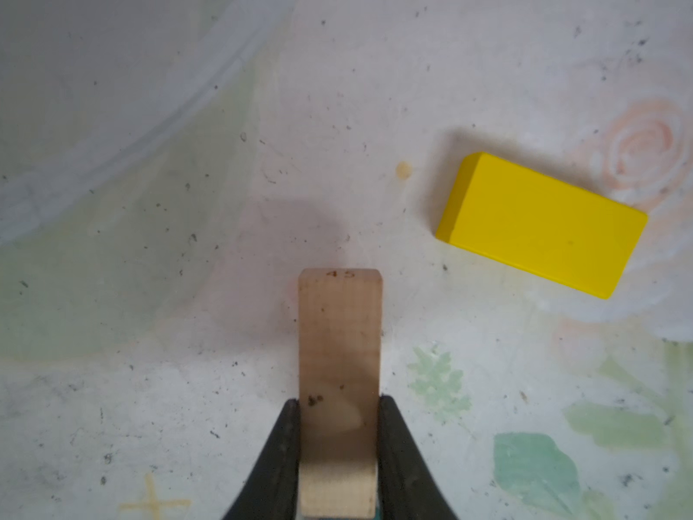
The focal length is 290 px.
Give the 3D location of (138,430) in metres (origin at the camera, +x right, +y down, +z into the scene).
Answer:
(-0.092, 0.070, 0.129)

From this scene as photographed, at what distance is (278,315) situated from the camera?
0.392 feet

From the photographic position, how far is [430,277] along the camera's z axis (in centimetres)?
11.7

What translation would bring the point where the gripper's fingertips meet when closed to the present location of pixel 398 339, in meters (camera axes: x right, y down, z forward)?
(0.024, -0.017, 0.026)

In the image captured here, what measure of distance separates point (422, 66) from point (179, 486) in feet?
0.636

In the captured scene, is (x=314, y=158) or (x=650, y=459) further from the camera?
(x=650, y=459)

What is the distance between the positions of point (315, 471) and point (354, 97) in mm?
115

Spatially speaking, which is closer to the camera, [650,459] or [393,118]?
[393,118]

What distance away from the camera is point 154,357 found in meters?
0.123

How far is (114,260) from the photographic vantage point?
0.115 meters

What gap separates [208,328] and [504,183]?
0.122m

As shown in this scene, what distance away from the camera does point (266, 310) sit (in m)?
0.119

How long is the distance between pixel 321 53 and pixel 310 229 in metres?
0.059

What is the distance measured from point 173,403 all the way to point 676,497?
0.226m

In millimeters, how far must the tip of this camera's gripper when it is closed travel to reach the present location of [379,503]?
24

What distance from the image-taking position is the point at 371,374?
0.283 feet

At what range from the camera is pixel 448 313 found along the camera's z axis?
120mm

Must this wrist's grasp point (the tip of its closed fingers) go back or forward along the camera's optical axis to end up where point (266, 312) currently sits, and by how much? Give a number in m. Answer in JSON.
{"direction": "forward", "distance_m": 0.024}

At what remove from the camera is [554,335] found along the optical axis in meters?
0.122

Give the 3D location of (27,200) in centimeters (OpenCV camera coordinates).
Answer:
(-12.4, -2.2, 11.0)

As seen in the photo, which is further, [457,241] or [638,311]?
[638,311]

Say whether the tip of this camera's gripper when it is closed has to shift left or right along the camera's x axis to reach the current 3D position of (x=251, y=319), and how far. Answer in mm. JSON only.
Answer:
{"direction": "left", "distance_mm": 36}

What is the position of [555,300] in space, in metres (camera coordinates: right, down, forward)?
(0.084, 0.015, 0.120)

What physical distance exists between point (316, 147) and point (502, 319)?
0.097 meters

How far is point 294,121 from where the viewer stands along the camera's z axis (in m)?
0.106
